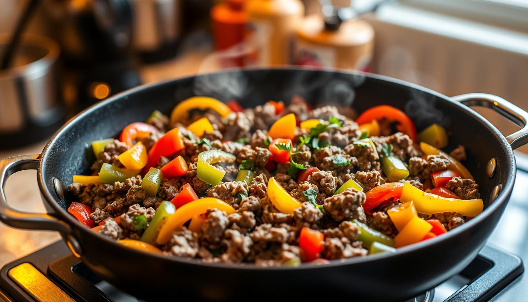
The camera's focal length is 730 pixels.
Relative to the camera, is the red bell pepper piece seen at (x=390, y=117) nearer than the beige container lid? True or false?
true
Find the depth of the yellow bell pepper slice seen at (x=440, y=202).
approximately 50.9cm
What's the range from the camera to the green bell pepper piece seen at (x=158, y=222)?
approximately 49.5cm
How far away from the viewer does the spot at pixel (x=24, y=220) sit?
approximately 45.3cm
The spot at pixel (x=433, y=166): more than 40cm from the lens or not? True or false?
true
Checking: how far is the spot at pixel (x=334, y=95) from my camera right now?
approximately 67.1cm
